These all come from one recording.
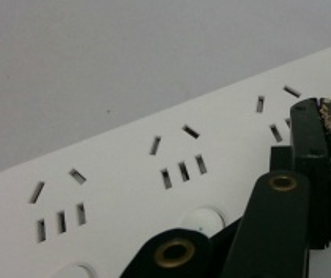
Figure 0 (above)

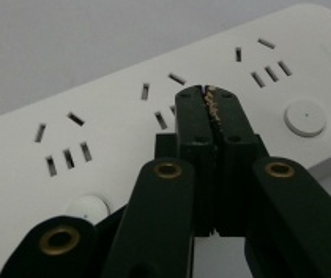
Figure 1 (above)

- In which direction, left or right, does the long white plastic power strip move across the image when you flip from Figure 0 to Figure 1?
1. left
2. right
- 1
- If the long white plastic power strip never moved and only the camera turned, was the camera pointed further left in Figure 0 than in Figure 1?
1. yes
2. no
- 1
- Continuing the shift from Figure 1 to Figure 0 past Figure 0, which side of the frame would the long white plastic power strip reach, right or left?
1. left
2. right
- 2
